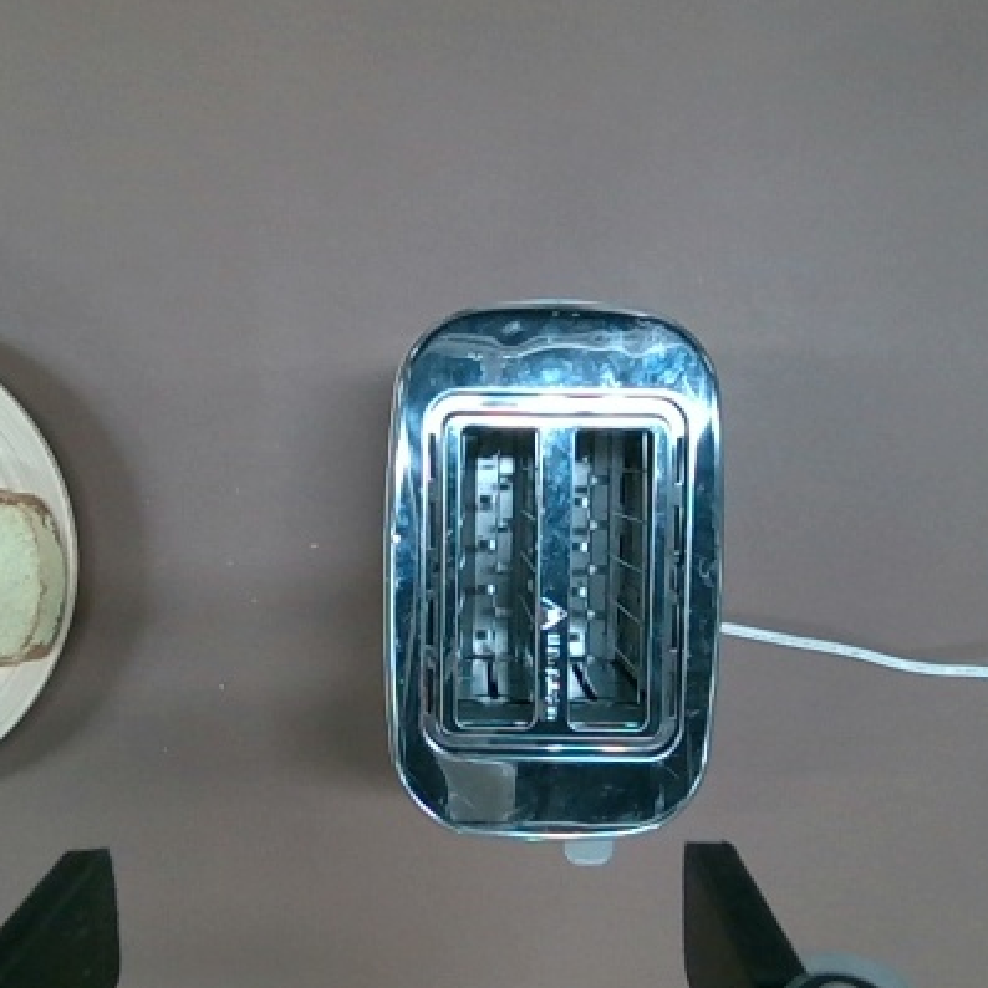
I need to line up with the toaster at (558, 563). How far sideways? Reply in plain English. In the left-right direction, the toaster at (558, 563) is displaced from the claw by 5.7 centimeters right.
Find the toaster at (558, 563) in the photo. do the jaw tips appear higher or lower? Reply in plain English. In the photo, the jaw tips appear lower than the toaster at (558, 563).
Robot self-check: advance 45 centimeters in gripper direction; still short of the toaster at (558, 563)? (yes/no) No
